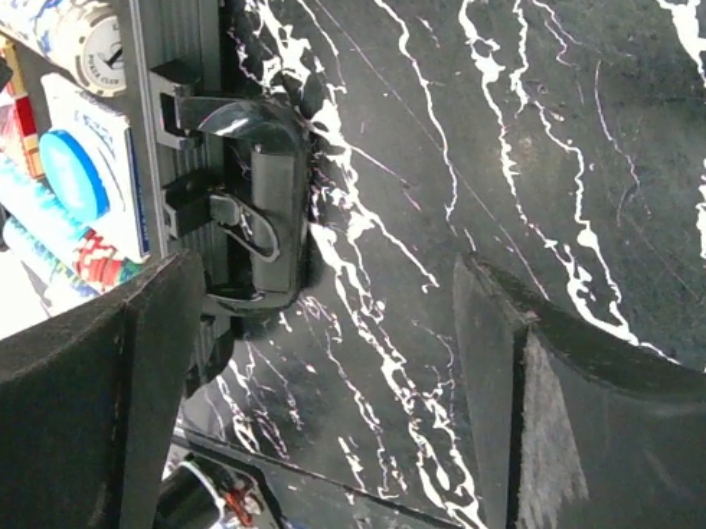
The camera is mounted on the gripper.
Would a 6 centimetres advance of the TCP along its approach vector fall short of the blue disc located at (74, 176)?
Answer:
Yes
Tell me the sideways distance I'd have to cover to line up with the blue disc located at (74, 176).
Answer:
Roughly 12.9 centimetres left for the blue disc located at (74, 176).
